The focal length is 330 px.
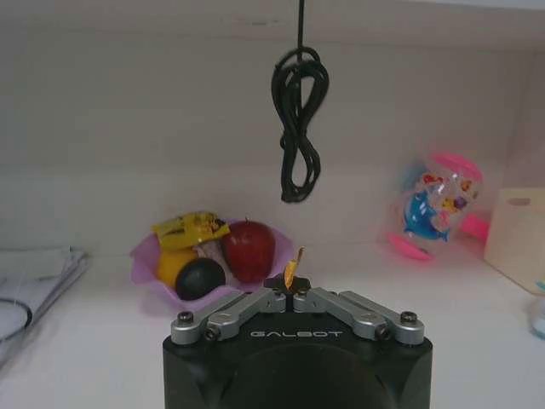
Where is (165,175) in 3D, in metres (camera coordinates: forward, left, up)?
(0.529, 0.163, 0.050)

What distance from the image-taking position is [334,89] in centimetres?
52.3

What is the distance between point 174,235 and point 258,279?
12.7 centimetres

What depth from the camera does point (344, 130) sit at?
0.548 metres

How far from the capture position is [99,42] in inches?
17.92

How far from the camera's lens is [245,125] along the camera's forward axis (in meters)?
0.522

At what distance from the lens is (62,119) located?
1.581 ft

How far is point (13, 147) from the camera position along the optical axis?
0.483 m

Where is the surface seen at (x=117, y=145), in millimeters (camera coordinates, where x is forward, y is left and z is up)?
(504, 229, 94)

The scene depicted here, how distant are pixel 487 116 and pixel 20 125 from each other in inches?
29.66

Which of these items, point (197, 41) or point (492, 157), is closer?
point (197, 41)

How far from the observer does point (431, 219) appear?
0.525 m

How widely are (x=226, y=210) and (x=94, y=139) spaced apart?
22.8 centimetres

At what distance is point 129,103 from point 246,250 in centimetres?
27.7

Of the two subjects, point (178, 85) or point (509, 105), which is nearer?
point (178, 85)

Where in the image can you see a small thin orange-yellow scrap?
(293, 269)

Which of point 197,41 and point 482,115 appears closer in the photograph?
point 197,41

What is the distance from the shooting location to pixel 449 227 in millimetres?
526
